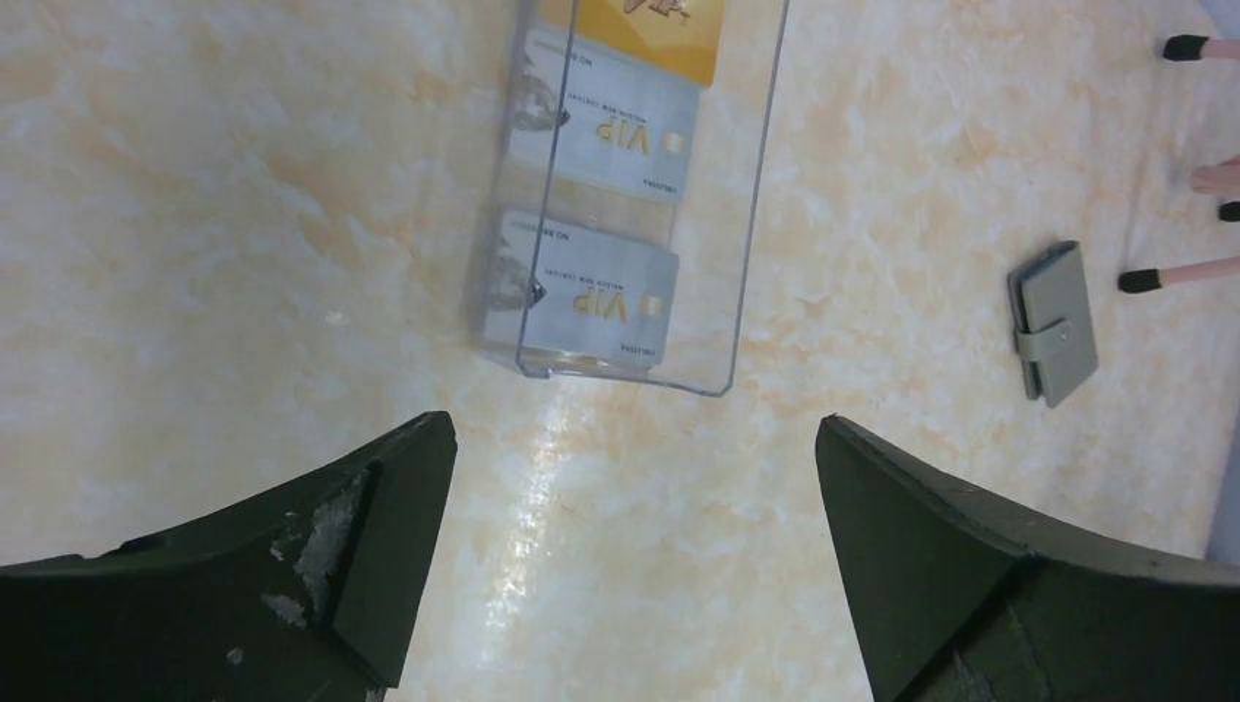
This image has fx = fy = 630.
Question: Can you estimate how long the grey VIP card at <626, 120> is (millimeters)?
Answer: 85 mm

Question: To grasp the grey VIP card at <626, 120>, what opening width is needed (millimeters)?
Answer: 58 mm

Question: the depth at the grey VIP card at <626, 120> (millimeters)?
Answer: 285 mm

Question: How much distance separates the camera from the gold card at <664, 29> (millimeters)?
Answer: 283 mm

